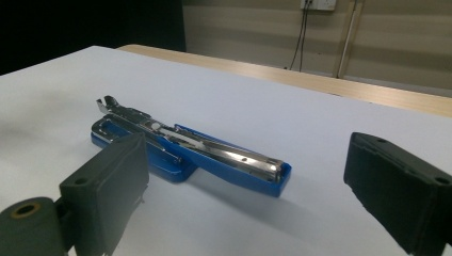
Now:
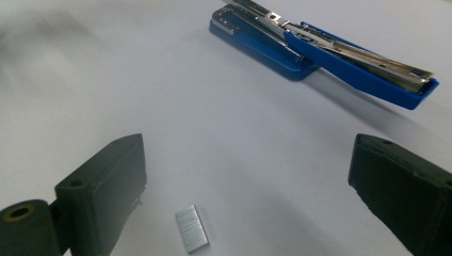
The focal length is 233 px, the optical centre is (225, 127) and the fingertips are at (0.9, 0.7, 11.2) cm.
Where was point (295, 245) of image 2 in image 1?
out of view
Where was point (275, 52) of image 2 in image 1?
[156, 157]
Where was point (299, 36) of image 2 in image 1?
[171, 140]
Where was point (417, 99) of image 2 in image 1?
[277, 188]
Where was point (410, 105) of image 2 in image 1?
[275, 193]
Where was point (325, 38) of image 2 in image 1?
[196, 138]
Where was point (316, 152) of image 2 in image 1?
out of view
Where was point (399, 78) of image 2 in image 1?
[258, 170]
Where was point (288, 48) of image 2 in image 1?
[166, 152]
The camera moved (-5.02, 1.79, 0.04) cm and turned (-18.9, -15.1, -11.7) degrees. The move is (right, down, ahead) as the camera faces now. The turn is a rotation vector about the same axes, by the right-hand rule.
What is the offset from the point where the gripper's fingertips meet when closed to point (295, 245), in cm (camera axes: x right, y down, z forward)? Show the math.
In image 1: out of view, so can't triangulate
Depth: about 13.2 cm
Right of the camera = (x - centre x) * depth / focal length = (295 - 225) * 13.2 / 233 = 4.0 cm
Down from the camera = (y - centre y) * depth / focal length = (245 - 127) * 13.2 / 233 = 6.7 cm
From the fingertips = (right, down, depth) - fingertips = (4.0, 6.7, 13.2) - (0.9, 0.7, 11.2) = (3.1, 6.0, 2.0) cm
If I closed now, would that point be between the fingertips? no
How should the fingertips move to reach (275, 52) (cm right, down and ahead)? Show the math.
In image 1: (156, 157)
Lens distortion: small
Without the rotation = (156, 157) rotated by (18.9, 15.1, 11.7) degrees = (222, 72)
Parallax in x = 222 - 275 = -53 px
Pixels from centre = 222 - 225 = -3 px
Depth = (focal length * move right - pixels from centre * move ahead) / parallax = (233 * (-5.02) - (-3) * 0.04) / (-53) = (-1169.66 - (-0.12)) / (-53) = -1169.54 / (-53) = 22.1 cm
Right of the camera = (x - centre x) * depth / focal length = (275 - 225) * 22.1 / 233 = 4.7 cm
Down from the camera = (y - centre y) * depth / focal length = (52 - 127) * 22.1 / 233 = -7.1 cm
From the fingertips = (right, down, depth) - fingertips = (4.7, -7.1, 22.1) - (0.9, 0.7, 11.2) = (3.8, -7.8, 10.9) cm
If I closed now, would that point be between the fingertips? no
